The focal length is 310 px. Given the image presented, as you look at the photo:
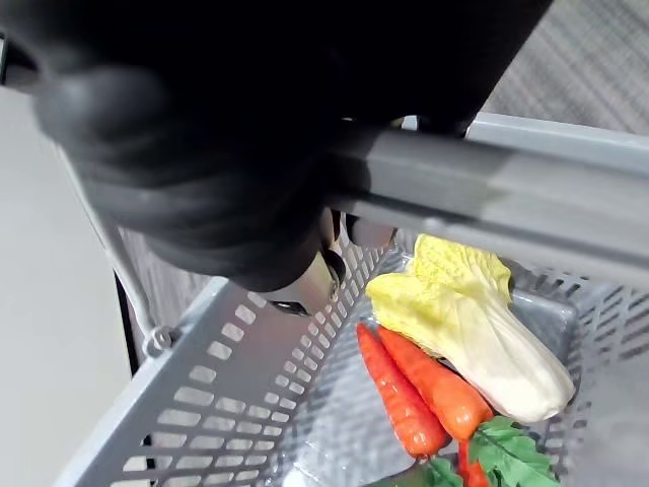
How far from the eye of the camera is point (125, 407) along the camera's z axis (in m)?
0.172

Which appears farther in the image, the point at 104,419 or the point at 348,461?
the point at 348,461

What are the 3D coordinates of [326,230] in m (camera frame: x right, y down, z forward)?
(0.003, -0.007, 0.089)

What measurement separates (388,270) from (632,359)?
8.15 inches

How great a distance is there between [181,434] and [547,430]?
0.904 ft

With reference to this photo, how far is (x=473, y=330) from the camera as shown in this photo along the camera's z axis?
0.250 m

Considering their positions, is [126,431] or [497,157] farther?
[126,431]

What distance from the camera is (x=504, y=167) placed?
0.198 feet

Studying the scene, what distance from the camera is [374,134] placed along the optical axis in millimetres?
70

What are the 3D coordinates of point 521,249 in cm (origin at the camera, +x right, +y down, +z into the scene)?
(4.6, -0.1, 6.8)

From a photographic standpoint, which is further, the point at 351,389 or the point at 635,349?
the point at 351,389

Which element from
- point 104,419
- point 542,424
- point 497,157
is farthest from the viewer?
point 542,424

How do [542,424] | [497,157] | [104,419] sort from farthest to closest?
[542,424] → [104,419] → [497,157]

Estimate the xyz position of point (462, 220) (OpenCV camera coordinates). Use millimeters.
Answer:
(33, -8, 70)

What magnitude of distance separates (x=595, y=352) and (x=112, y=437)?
33.5cm

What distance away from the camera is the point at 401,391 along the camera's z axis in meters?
0.261

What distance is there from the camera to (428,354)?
273 millimetres

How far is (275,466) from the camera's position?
0.299 m

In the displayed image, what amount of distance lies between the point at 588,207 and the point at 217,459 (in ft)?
0.947

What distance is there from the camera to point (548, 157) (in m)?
0.060

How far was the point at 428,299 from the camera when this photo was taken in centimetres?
27.4

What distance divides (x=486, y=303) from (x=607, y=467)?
121mm

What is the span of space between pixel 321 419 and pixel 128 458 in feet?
0.595
